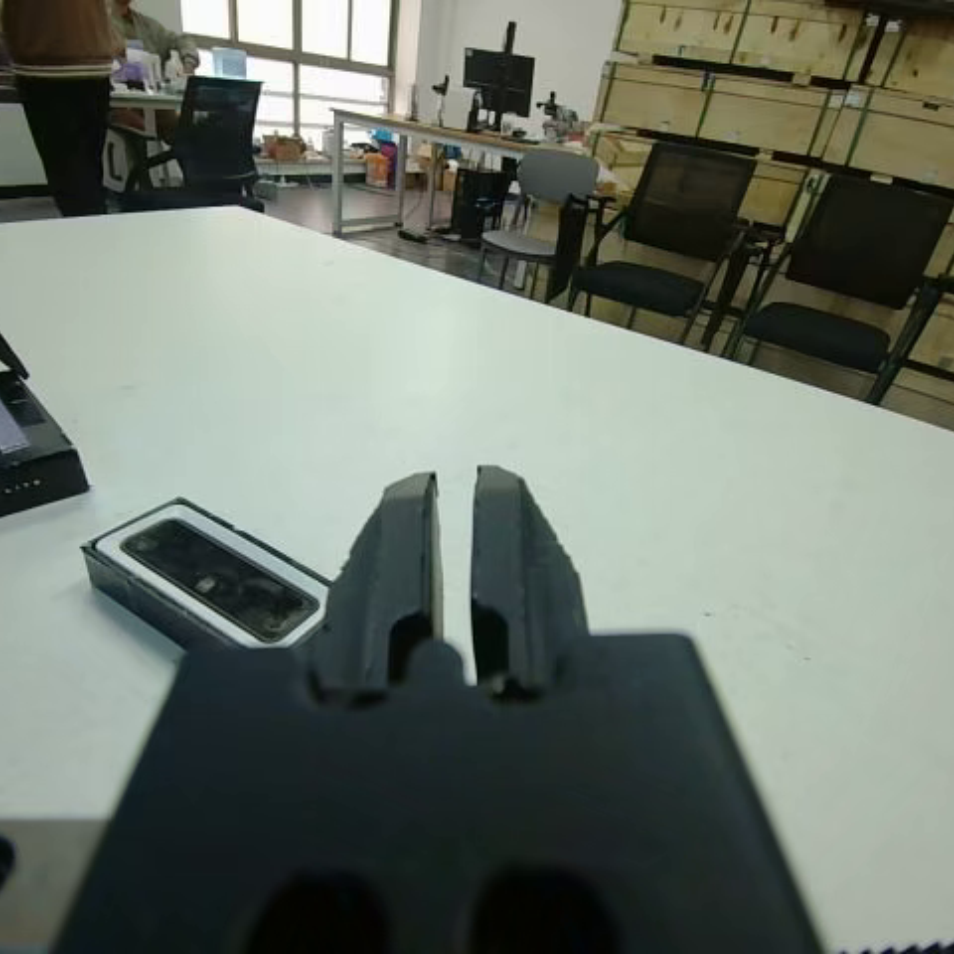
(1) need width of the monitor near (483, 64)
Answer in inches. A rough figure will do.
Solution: 15 in
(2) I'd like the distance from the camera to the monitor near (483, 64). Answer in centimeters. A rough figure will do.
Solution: 320 cm
